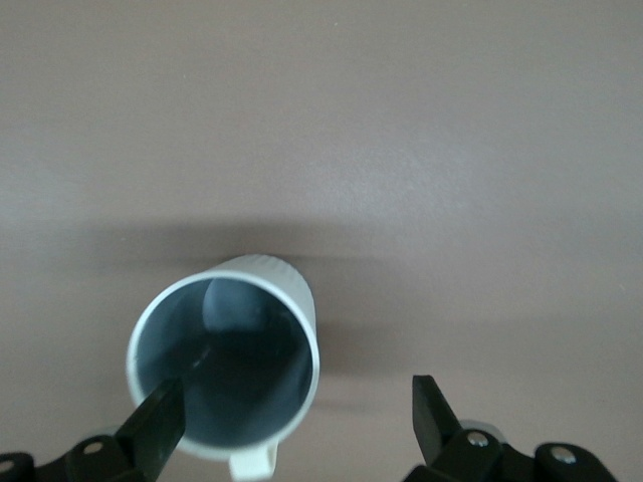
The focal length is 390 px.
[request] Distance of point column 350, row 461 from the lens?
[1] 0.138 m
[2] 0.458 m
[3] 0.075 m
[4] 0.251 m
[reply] 4
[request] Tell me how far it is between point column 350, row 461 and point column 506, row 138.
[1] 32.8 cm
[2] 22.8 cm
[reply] 2
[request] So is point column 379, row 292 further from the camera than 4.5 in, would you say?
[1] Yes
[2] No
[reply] 1
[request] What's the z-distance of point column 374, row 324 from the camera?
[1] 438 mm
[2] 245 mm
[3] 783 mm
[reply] 2
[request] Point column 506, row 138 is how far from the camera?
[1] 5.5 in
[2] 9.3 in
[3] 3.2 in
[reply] 2
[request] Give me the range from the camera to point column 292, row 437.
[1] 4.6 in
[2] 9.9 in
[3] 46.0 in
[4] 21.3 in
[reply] 2
